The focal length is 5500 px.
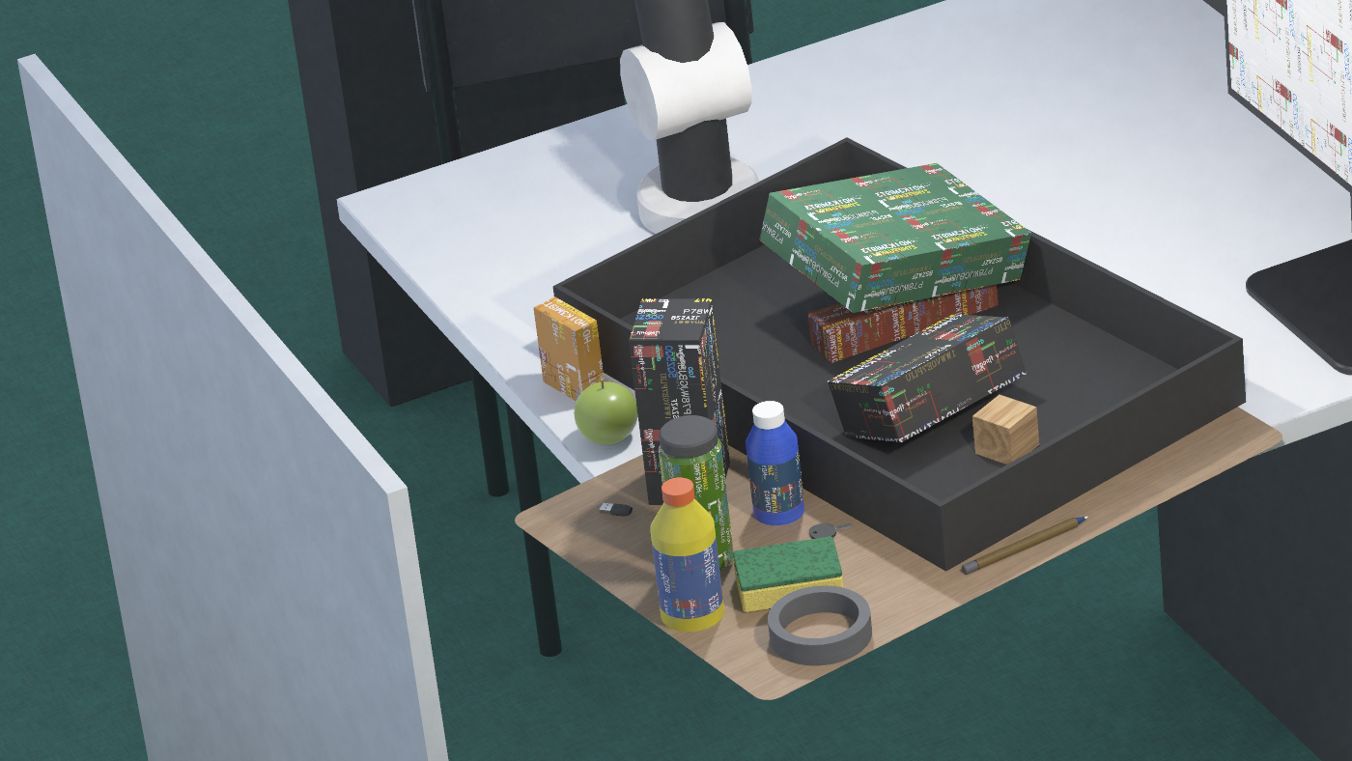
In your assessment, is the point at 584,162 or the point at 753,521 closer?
the point at 753,521

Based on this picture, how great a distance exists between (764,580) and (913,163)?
83.4 centimetres

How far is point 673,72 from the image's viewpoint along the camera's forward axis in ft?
18.859

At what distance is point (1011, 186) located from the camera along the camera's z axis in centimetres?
586.7

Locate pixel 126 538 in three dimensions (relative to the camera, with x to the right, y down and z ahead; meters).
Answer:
(-0.597, 0.172, 5.982)

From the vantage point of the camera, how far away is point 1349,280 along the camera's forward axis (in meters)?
5.622

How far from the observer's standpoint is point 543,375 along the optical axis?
562.3cm

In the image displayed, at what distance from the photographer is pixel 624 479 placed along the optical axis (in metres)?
5.462

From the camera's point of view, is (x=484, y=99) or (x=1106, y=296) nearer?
(x=1106, y=296)

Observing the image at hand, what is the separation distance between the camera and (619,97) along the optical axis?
24.040 ft

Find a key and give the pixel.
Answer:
(827, 530)

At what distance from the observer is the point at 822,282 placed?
18.169ft

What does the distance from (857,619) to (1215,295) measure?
657 mm

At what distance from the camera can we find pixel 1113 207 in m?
5.810

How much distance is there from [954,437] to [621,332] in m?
0.366

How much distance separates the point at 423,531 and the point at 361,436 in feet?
6.816

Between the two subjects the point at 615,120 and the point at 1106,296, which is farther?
the point at 615,120

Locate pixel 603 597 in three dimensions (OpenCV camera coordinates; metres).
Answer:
(-0.092, 0.275, 6.966)

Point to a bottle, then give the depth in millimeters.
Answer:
(686,560), 5184 millimeters
